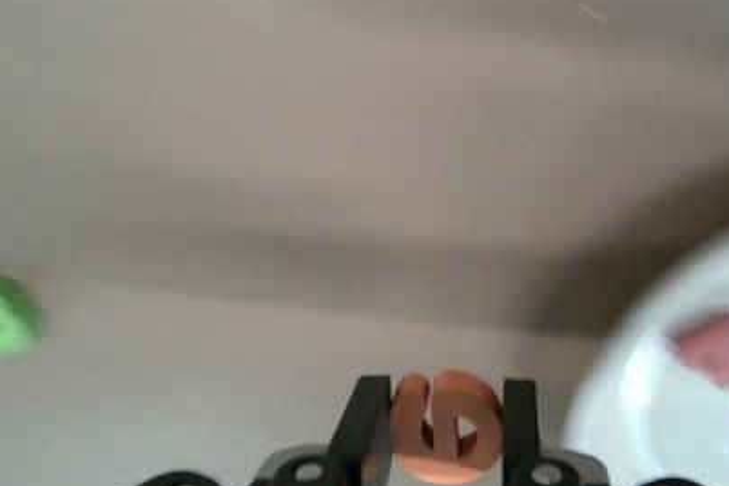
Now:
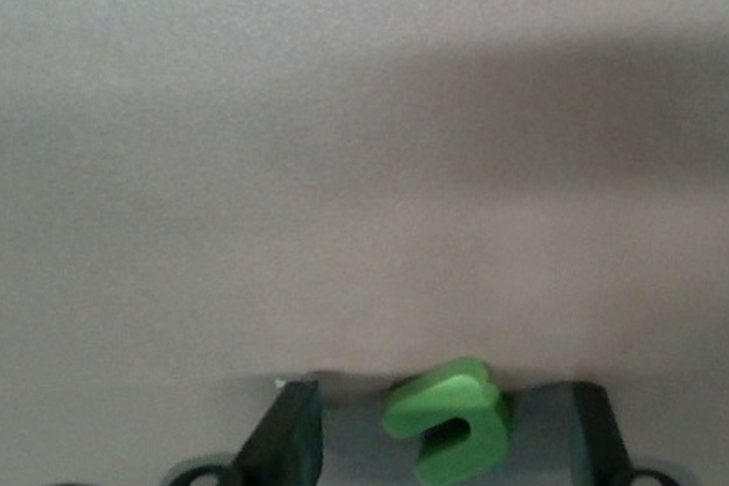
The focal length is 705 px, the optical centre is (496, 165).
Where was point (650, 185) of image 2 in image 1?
[123, 188]
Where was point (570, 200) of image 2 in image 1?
[68, 187]
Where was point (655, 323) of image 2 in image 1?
[133, 273]
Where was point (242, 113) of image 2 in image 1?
out of view
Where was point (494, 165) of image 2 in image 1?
[11, 156]
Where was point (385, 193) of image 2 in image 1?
out of view
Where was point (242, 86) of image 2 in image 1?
out of view
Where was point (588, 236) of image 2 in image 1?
[82, 212]
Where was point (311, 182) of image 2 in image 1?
out of view
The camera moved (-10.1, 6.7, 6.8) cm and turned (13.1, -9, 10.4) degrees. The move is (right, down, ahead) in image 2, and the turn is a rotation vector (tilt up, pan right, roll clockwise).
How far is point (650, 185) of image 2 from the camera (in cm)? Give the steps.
In image 1: (123, 188)
Lens distortion: small
Without the rotation = (123, 188) rotated by (-13.1, 9, -10.4) degrees = (266, 403)
Parallax in x = 266 − 650 = -384 px
Pixels from centre = 266 − 496 = -230 px
Depth = (focal length × move right − pixels from centre × move ahead) ÷ parallax = (705 × (-10.1) − (-230) × 6.8) ÷ (-384) = (-7120.5 − (-1564)) ÷ (-384) = -5556.5 ÷ (-384) = 14.5 cm
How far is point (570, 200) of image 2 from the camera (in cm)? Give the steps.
In image 1: (68, 187)
Lens distortion: small
Without the rotation = (68, 187) rotated by (-13.1, 9, -10.4) degrees = (217, 410)
Parallax in x = 217 − 570 = -353 px
Pixels from centre = 217 − 496 = -279 px
Depth = (focal length × move right − pixels from centre × move ahead) ÷ parallax = (705 × (-10.1) − (-279) × 6.8) ÷ (-353) = (-7120.5 − (-1897.2)) ÷ (-353) = -5223.3 ÷ (-353) = 14.8 cm
